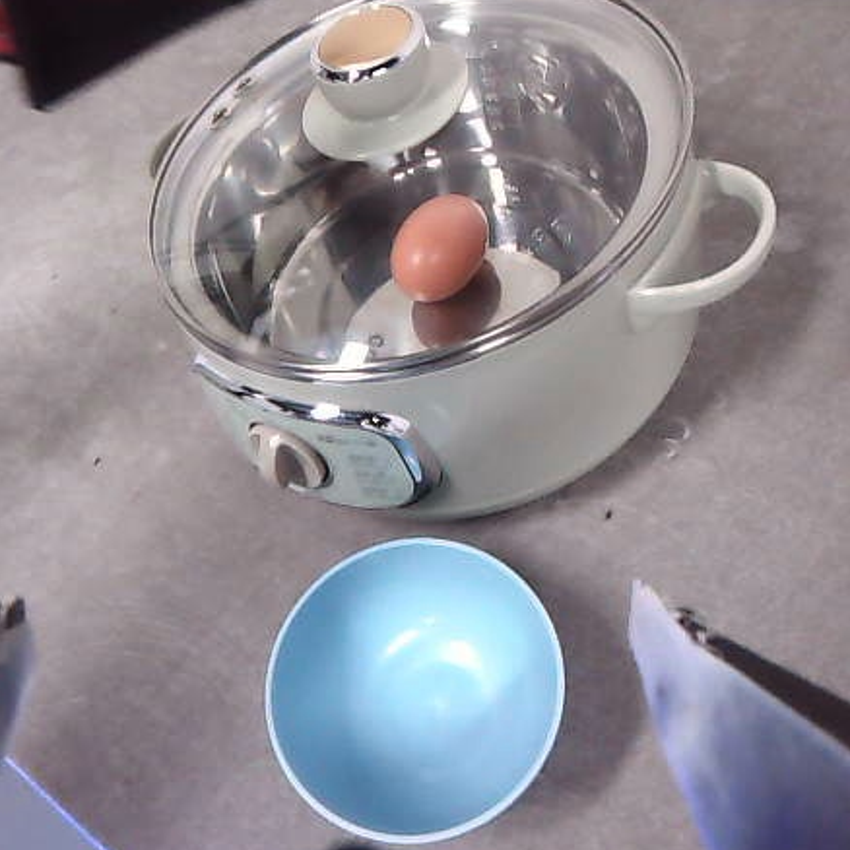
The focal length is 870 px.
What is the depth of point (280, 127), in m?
0.45
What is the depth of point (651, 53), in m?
0.37
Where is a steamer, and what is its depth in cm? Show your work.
Location: (559, 420)
Edges: (210, 399), (691, 89)
Apparent span = √((691 - 210)² + (399 - 89)²) = 572 px
Physical span ≈ 23.6 cm
Distance = focal length · physical span / apparent span = 870 · 23.6 / 572 = 35.9 cm
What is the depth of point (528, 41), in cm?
40.7
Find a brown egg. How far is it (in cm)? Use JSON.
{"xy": [441, 249], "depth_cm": 41.9}
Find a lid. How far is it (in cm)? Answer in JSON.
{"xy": [559, 127], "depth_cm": 42.6}
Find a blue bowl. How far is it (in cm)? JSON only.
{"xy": [414, 686], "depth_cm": 39.1}
